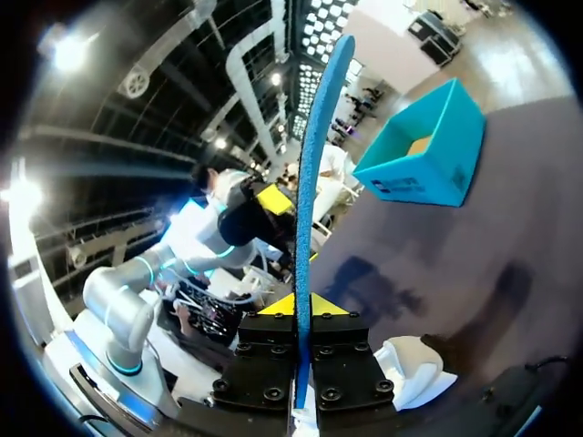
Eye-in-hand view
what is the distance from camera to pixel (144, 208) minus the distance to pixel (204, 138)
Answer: roughly -88 centimetres
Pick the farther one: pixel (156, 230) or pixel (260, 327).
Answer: pixel (156, 230)
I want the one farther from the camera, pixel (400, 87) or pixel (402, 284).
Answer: pixel (400, 87)
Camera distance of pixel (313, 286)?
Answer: roughly 69 centimetres
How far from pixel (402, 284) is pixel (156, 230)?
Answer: roughly 747 centimetres
